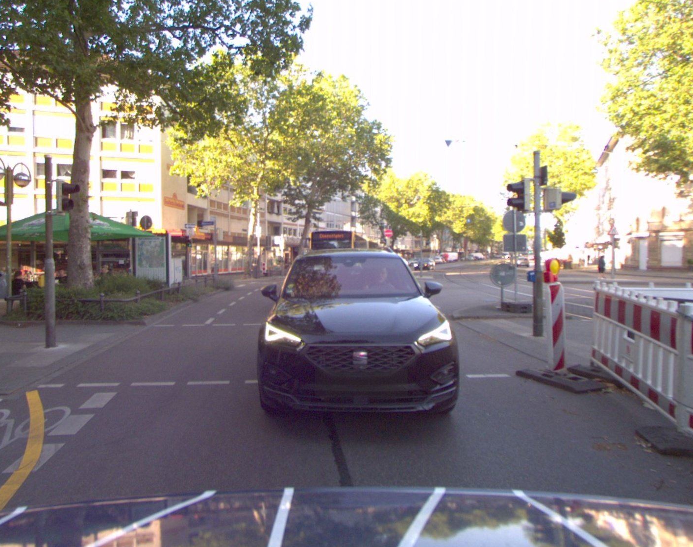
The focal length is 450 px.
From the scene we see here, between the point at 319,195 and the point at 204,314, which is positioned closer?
the point at 204,314

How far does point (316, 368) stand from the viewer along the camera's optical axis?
140 inches

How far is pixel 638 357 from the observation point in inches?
181

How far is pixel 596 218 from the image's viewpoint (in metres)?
83.0

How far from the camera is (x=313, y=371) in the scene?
355 centimetres

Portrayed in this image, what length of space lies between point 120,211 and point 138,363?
26.7m

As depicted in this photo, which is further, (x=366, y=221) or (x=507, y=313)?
(x=366, y=221)

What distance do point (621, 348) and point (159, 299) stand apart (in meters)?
11.6

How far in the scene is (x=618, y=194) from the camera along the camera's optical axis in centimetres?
5845

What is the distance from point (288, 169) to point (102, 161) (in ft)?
43.7

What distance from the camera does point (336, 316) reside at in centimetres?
461

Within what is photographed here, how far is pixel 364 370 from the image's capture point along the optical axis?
11.3 feet

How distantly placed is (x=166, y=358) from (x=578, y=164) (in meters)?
55.4

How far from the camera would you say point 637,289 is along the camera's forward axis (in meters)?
23.3

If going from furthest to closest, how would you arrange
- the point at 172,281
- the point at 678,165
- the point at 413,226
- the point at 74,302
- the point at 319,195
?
the point at 413,226 → the point at 319,195 → the point at 678,165 → the point at 172,281 → the point at 74,302

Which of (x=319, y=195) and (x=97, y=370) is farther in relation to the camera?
(x=319, y=195)

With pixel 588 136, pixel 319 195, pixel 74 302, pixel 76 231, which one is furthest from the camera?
pixel 588 136

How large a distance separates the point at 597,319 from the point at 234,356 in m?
5.24

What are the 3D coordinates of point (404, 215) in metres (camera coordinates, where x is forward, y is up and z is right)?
(72.78, 9.21, 8.50)

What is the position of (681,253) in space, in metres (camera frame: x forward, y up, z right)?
(44.50, 1.83, 29.55)

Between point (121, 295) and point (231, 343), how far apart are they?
4.76 meters

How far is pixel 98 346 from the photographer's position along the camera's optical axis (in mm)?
8005

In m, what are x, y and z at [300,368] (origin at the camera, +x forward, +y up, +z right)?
(3.58, -0.76, -0.40)
